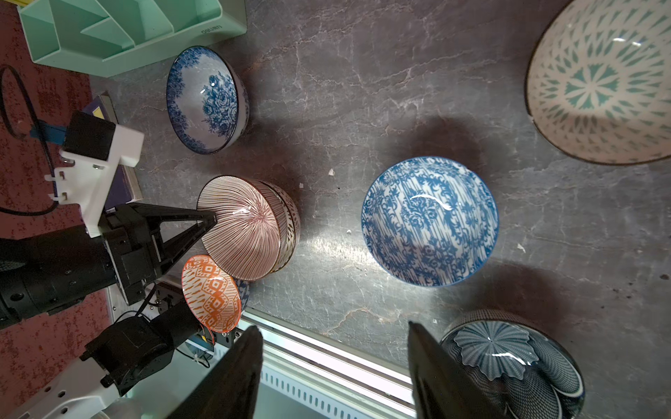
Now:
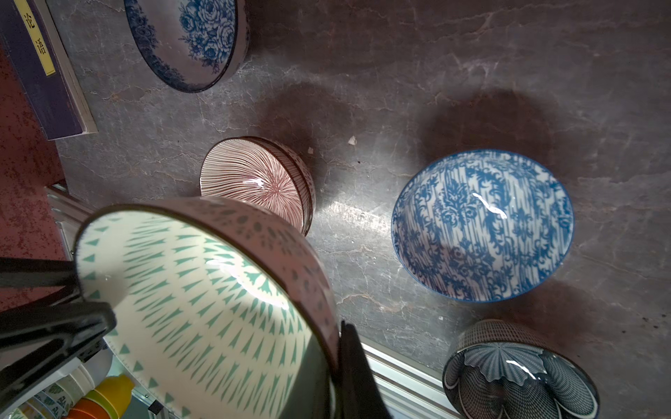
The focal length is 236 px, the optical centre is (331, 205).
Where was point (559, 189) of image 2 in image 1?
[475, 177]
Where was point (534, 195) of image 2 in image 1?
[468, 188]
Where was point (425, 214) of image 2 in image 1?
[396, 221]
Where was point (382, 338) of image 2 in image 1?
[387, 353]
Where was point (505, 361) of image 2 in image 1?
[501, 356]
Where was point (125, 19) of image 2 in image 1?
[166, 114]
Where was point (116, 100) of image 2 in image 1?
[157, 172]
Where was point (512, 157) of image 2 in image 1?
[435, 160]
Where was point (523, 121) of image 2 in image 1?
[453, 135]
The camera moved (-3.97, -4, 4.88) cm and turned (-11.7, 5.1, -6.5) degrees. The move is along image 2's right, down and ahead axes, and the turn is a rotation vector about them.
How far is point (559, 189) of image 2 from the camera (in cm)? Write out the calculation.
Match in image 1: (475, 177)
Lens distortion: small
With the camera's turn undone = (475, 177) rotated by (11.7, -5.1, 6.5) degrees = (457, 145)
Disparity in x = 457 - 559 = -102 px
Pixels from centre = 457 - 331 = 126 px
Depth = (focal length * move right - pixels from centre * move ahead) / disparity = (236 * (-3.97) - 126 * 4.88) / (-102) = (-936.92 - 614.88) / (-102) = -1551.8 / (-102) = 15.2 cm
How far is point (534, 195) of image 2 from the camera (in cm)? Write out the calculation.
Match in image 1: (468, 188)
Lens distortion: small
With the camera's turn undone = (468, 188) rotated by (11.7, -5.1, 6.5) degrees = (448, 155)
Disparity in x = 448 - 534 = -86 px
Pixels from centre = 448 - 331 = 117 px
Depth = (focal length * move right - pixels from centre * move ahead) / disparity = (236 * (-3.97) - 117 * 4.88) / (-86) = (-936.92 - 570.96) / (-86) = -1507.88 / (-86) = 17.5 cm
